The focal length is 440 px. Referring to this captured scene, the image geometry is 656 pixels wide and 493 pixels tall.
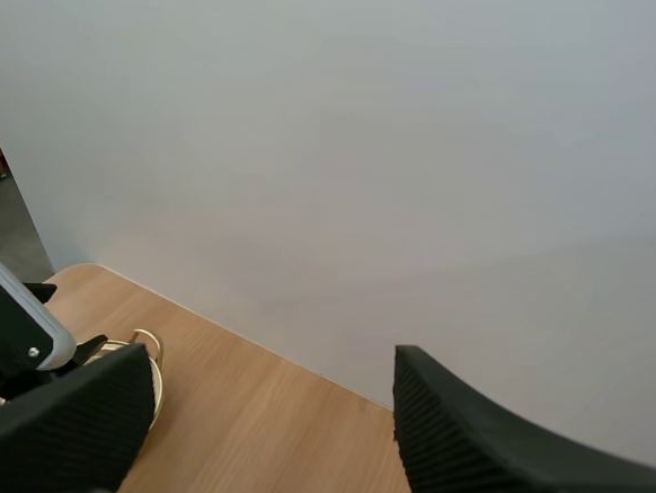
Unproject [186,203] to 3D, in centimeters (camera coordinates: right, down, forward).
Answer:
(-18.4, -5.6, 56.3)

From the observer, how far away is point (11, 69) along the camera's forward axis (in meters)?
0.563

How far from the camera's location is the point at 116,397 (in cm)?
9.6

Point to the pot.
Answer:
[158, 388]

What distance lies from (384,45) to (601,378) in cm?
37.7

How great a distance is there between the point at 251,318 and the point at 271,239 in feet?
0.553

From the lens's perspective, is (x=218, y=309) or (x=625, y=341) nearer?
(x=625, y=341)

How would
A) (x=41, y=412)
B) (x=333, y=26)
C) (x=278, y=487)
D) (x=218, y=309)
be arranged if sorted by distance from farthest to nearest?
(x=218, y=309)
(x=278, y=487)
(x=333, y=26)
(x=41, y=412)

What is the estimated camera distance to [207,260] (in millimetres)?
612

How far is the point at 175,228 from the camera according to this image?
1.983 ft

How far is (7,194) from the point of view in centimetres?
204.4

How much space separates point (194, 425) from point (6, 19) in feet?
1.804

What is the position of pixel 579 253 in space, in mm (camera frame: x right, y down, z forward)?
(215, 6, 372)

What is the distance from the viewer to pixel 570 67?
30.2 cm

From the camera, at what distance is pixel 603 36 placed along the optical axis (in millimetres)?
285

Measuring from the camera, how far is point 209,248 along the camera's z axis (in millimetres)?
595

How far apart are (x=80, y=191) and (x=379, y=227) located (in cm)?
48.4
